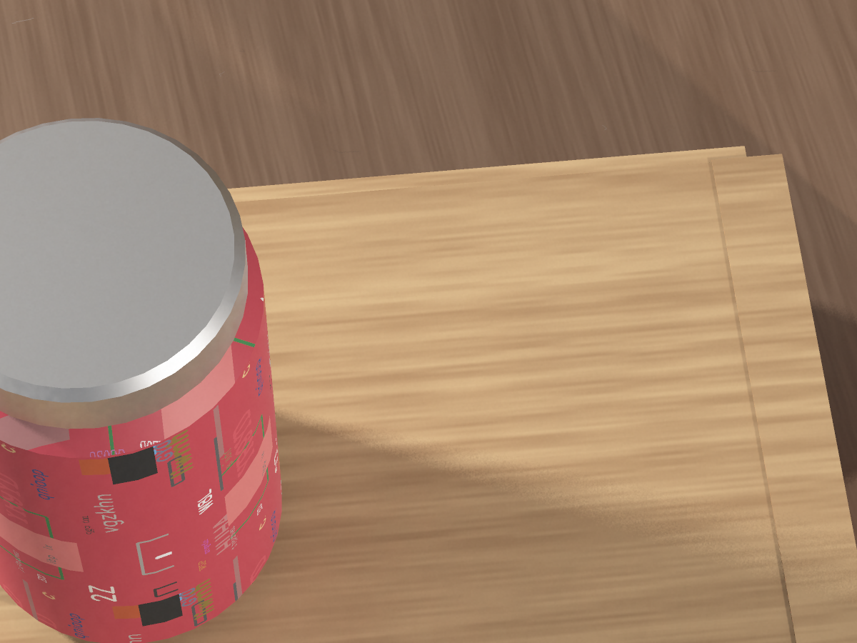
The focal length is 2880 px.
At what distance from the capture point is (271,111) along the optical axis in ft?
3.32

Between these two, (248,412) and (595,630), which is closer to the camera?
(248,412)

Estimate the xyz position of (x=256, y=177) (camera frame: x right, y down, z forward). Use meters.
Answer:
(-0.060, -0.050, 0.998)

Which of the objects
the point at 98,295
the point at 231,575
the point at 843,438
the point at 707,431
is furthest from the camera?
the point at 843,438

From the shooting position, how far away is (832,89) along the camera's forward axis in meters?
1.02

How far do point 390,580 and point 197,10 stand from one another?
1.379 feet

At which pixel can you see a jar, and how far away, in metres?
(129, 385), 0.545 metres

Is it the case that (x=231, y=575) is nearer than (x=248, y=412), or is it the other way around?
(x=248, y=412)

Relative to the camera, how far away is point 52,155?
1.864 ft

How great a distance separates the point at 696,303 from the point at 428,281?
0.07m

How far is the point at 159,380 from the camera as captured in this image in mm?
546

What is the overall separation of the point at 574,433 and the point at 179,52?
0.39 metres

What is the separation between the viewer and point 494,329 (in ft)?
2.25

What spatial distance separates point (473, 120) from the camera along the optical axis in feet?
3.31

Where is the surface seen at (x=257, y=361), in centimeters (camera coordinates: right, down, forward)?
(-3.4, 0.8, 57.7)

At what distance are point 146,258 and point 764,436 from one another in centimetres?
18.1

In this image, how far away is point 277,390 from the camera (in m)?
0.68

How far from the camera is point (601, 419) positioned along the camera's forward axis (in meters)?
0.68
